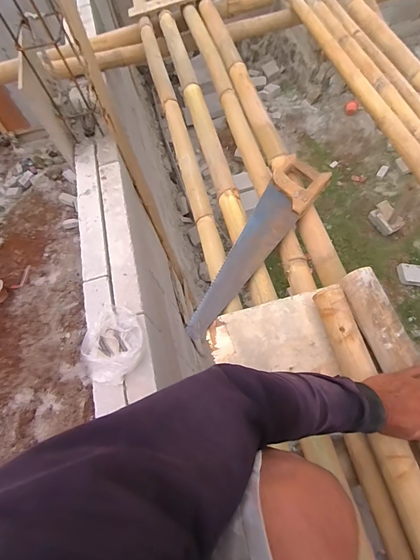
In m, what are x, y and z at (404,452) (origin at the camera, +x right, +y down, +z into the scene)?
(0.300, 0.265, 0.495)

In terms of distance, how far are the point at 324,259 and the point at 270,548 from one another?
58.5 cm

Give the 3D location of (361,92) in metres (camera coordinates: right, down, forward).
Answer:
(0.515, -0.640, 1.095)

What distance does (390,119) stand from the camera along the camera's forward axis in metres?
0.975

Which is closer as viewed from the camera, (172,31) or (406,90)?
(406,90)

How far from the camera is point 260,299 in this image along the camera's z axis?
27.31 inches

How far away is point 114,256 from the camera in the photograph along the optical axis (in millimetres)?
964

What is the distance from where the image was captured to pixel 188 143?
952 mm

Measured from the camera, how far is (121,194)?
1.094m

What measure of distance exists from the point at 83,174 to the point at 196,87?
49.1 cm

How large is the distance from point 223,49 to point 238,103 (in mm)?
326

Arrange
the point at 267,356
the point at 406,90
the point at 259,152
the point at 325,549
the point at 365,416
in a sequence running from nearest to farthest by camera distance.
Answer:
the point at 325,549
the point at 365,416
the point at 267,356
the point at 259,152
the point at 406,90

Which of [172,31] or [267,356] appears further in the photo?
[172,31]

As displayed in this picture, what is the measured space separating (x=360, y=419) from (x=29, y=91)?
1.272 meters

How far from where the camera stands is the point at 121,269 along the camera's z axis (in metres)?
0.940

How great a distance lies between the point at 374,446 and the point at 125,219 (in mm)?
878

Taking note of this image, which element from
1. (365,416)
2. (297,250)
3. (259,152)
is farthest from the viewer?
(259,152)

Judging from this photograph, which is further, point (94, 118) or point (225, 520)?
point (94, 118)

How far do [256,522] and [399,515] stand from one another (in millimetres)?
406

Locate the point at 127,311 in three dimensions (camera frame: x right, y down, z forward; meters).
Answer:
(-0.222, 0.085, 0.863)

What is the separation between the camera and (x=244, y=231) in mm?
757

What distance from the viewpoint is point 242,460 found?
0.243m

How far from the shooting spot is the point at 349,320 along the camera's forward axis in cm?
58.2
